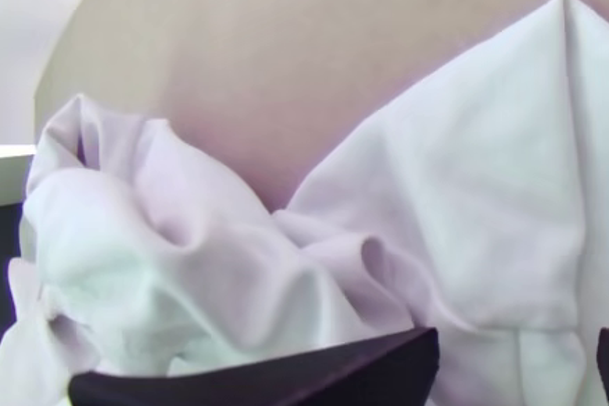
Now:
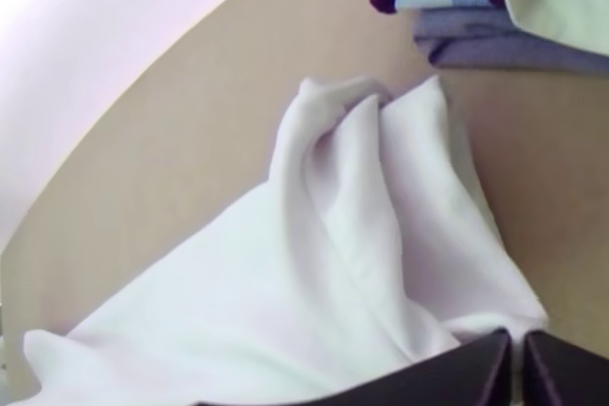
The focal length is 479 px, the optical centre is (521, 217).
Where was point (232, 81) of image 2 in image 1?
out of view
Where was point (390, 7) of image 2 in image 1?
out of view
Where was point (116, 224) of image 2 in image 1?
out of view
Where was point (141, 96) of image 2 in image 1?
out of view
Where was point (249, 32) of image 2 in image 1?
out of view
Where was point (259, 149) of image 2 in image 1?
out of view
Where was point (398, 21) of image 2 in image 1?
out of view
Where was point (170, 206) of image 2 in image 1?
out of view
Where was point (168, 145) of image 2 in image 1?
out of view
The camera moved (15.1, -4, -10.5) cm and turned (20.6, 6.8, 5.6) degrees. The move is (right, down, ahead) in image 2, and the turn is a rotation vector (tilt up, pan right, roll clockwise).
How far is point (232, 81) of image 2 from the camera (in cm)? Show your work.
In image 1: out of view, so can't triangulate
Depth: about 27.5 cm
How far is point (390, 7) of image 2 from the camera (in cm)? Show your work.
In image 1: out of view, so can't triangulate
Depth: about 22.2 cm
